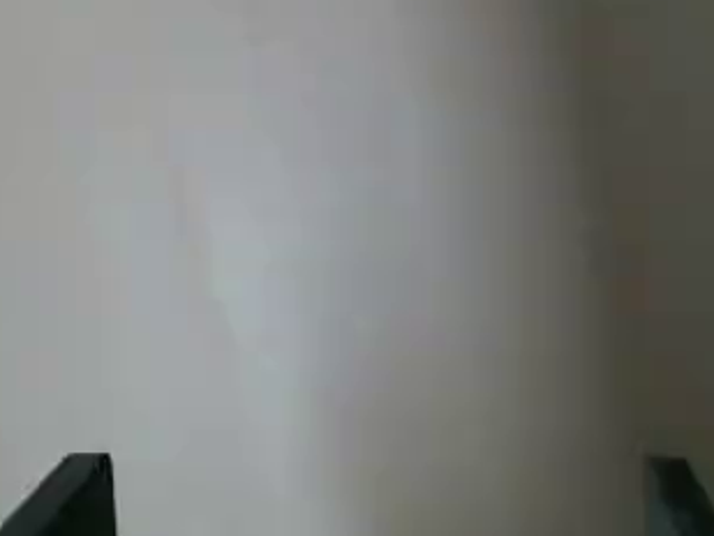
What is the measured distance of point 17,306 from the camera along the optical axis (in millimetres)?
565

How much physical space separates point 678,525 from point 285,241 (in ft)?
1.379

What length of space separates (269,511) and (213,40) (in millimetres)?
290

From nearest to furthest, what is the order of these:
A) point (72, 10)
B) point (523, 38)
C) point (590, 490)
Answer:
point (523, 38), point (72, 10), point (590, 490)

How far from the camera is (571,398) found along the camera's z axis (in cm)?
52.7

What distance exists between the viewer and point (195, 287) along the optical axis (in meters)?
0.544

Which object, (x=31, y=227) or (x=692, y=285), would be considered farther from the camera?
(x=31, y=227)

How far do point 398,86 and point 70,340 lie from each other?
0.834 ft

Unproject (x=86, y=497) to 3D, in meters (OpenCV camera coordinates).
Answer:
(-0.039, 0.033, 0.138)

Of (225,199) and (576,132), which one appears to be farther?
(225,199)

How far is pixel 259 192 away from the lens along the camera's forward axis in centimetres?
52.1

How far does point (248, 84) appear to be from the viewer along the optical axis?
504mm

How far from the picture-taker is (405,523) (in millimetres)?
567

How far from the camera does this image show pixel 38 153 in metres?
0.535

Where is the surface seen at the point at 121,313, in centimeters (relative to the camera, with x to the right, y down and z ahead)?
(-14.0, 2.6, 55.6)

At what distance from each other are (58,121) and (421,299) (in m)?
0.234

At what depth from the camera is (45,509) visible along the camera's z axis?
126 mm

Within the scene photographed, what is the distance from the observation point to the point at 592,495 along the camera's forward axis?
54.2cm

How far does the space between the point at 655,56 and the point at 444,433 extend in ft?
0.823

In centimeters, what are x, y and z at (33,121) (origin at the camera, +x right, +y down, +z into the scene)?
(-18.7, -8.6, 53.0)

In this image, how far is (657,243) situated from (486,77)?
13.4cm

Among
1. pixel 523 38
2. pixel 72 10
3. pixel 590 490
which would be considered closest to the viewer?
pixel 523 38

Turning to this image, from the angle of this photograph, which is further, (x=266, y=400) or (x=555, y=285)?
(x=266, y=400)
